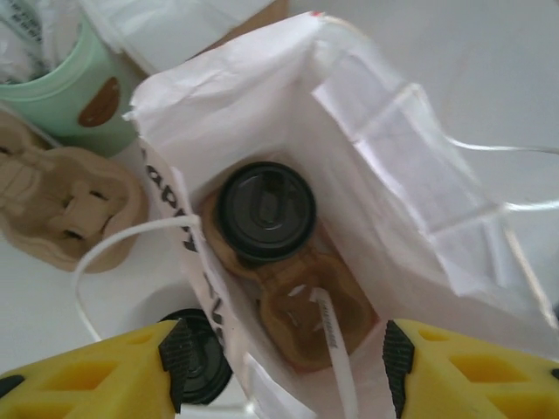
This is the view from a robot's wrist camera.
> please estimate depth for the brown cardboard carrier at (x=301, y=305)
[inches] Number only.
15.2
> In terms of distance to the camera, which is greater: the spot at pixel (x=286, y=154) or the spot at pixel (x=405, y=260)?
spot at pixel (x=286, y=154)
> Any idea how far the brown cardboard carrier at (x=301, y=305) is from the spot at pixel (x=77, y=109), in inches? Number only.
11.9
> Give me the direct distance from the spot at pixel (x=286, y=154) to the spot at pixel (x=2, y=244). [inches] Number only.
13.2
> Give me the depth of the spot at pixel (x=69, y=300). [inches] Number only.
14.8
